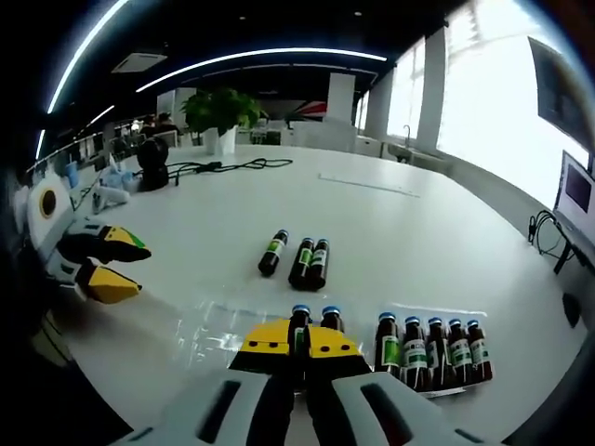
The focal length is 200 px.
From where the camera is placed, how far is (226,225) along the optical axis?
279mm

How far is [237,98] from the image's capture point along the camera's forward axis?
630mm

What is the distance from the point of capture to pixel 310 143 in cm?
144.5

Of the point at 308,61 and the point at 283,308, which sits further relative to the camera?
the point at 308,61

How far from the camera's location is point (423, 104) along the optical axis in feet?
6.184

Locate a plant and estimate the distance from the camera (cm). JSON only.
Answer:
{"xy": [219, 111], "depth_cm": 63.1}

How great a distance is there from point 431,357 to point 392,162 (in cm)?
102.8

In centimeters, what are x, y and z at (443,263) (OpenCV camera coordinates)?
(20.2, 5.1, 23.3)

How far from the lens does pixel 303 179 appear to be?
1.634ft

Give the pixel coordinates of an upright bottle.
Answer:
[299, 316]

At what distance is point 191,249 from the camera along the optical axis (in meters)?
0.223

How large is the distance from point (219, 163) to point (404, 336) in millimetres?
629

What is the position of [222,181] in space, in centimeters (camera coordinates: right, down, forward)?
(-20.9, -11.8, 45.3)

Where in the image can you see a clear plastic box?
(219, 321)

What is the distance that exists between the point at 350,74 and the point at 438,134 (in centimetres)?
417.3

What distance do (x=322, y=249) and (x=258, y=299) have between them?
90 mm

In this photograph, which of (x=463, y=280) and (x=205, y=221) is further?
(x=205, y=221)

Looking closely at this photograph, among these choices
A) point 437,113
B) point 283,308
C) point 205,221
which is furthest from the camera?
point 437,113

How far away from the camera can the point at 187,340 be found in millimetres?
121

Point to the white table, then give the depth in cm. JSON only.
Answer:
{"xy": [187, 232], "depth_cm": 25.2}

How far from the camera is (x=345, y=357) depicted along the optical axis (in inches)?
2.80
